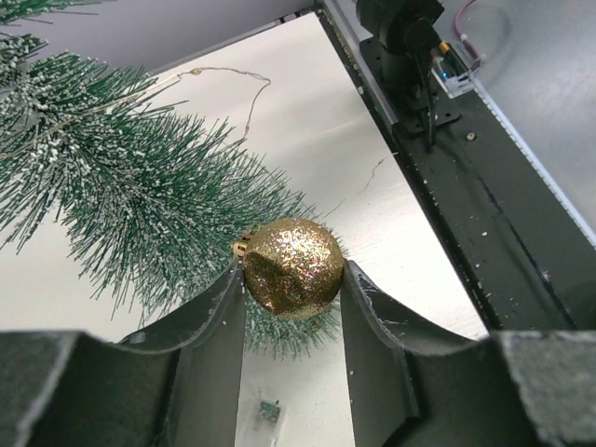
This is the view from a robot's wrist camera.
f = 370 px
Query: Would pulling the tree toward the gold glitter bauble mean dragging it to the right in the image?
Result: yes
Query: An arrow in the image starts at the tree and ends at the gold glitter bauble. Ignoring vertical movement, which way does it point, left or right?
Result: right
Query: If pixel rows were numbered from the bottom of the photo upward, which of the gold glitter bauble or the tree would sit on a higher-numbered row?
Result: the tree
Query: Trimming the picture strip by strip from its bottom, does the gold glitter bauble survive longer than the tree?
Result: no
